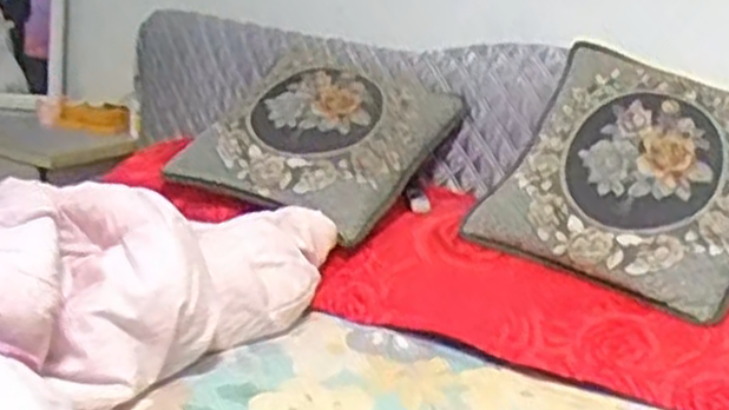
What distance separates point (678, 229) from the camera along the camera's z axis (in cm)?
140.8

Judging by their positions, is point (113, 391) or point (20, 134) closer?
point (113, 391)

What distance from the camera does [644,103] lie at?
1.513 metres

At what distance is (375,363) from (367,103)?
0.527m

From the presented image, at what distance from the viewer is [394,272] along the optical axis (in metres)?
1.498

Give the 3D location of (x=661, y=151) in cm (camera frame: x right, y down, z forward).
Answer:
(46.3, -8.4, 146.9)

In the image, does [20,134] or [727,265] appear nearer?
[727,265]

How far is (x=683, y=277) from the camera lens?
4.441 feet

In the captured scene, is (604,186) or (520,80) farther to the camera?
(520,80)

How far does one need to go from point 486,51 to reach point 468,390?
2.515ft

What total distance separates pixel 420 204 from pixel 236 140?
34.6 cm

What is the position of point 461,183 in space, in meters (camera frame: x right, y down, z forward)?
(0.179, -0.040, 1.730)

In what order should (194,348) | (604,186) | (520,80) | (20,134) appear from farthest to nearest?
(20,134), (520,80), (604,186), (194,348)

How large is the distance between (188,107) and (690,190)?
108.0cm

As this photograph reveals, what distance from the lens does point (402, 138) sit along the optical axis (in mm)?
1659

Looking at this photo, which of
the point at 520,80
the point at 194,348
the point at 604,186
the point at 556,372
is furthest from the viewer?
the point at 520,80

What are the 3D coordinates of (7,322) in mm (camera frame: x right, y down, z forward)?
(-381, 125, 1005)

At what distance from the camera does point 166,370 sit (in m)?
1.188

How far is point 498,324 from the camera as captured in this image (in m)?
1.396

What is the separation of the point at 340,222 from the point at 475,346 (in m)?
0.295

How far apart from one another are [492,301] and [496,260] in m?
0.073

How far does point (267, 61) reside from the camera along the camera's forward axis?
1809 mm

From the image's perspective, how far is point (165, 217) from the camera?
4.101ft
